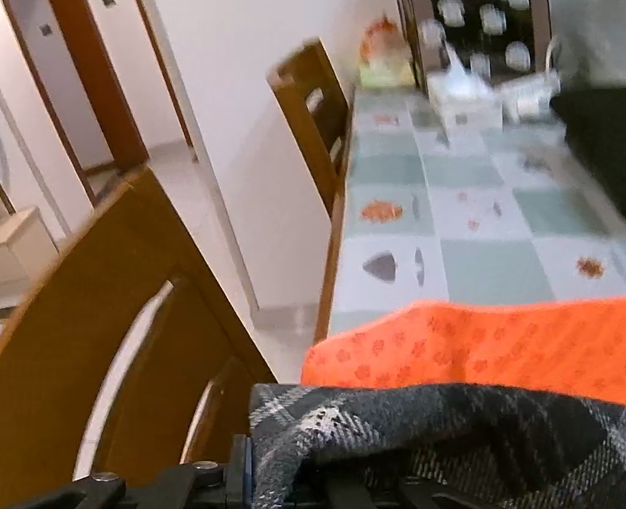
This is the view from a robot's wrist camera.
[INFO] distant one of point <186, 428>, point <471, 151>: point <471, 151>
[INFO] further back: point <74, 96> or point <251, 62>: point <74, 96>
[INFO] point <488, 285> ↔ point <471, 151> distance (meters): 0.293
